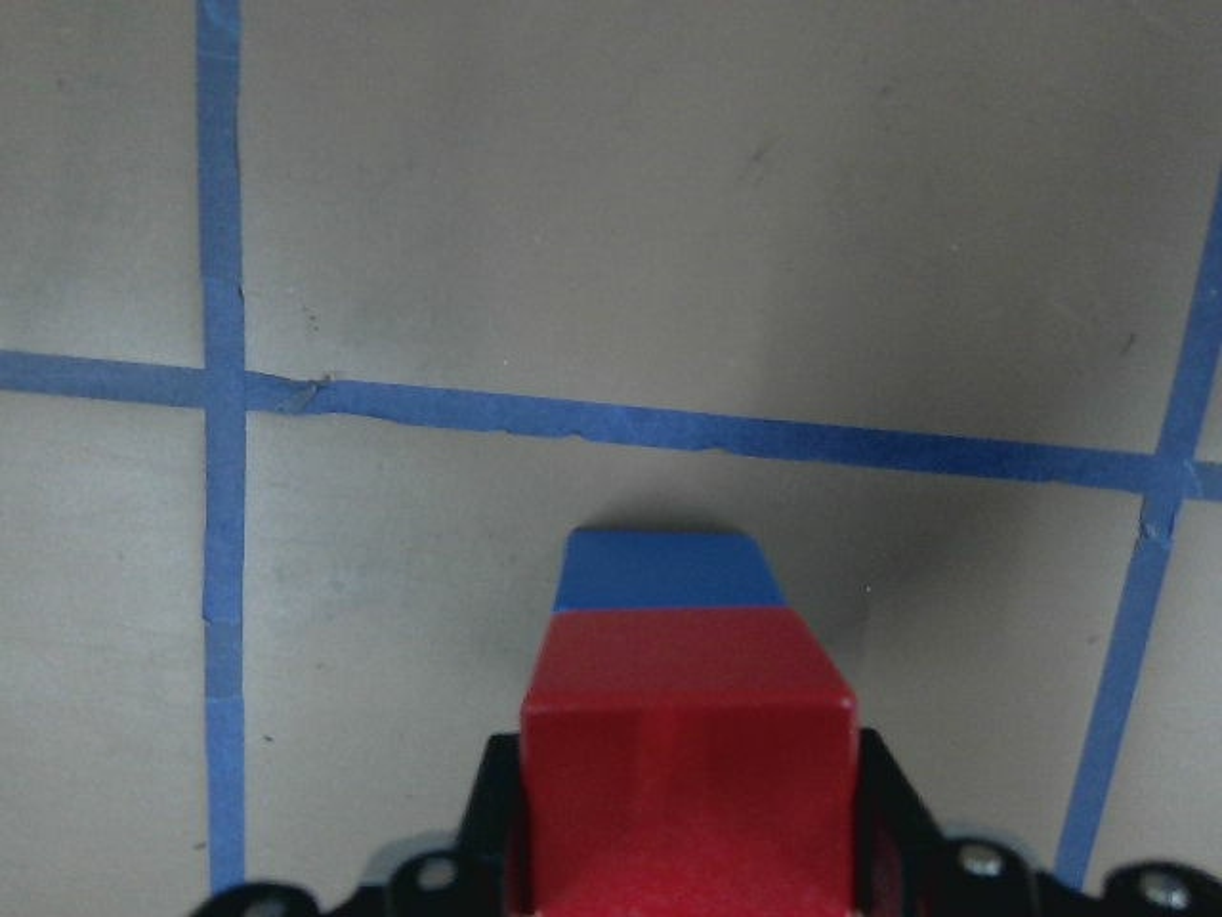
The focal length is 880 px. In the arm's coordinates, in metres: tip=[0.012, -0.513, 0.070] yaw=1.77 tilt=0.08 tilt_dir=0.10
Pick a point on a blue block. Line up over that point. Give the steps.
Blue block: pixel (667, 570)
Spot straight below the gripper: (682, 784)
Offset right in the picture ≈ 0.000 m
Offset up in the picture ≈ 0.025 m
Picture right, in the arm's axes = (cos(yaw), sin(yaw)) = (cos(1.77), sin(1.77)) = (-0.198, 0.980)
Picture up, in the arm's axes = (-sin(yaw), cos(yaw)) = (-0.980, -0.198)
Move = offset right × picture right + offset up × picture up = 0.000 × (-0.198, 0.980) + 0.025 × (-0.980, -0.198) = (-0.025, -0.005) m
Goal = tip + move = (0.012, -0.513) + (-0.025, -0.005) = (-0.013, -0.518) m
Distance to move = √((-0.025)² + (-0.005)²) = 0.025 m
Lined up to begin with (within 0.02 m)? 0.025 ≥ 0.02, so no
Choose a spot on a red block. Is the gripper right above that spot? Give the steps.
Red block: pixel (688, 734)
Spot straight below the gripper: (682, 784)
Offset right in the picture ≈ 0.000 m
Offset up in the picture ≈ 0.020 m
Picture right, in the arm's axes = (cos(yaw), sin(yaw)) = (cos(1.77), sin(1.77)) = (-0.198, 0.980)
Picture up, in the arm's axes = (-sin(yaw), cos(yaw)) = (-0.980, -0.198)
Move = offset right × picture right + offset up × picture up = 0.000 × (-0.198, 0.980) + 0.020 × (-0.980, -0.198) = (-0.020, -0.004) m
Goal = tip + move = (0.012, -0.513) + (-0.020, -0.004) = (-0.008, -0.517) m
Distance to move = √((-0.020)² + (-0.004)²) = 0.02040 m
Lined up (within 0.02 m)? 0.02040 ≥ 0.02, so no
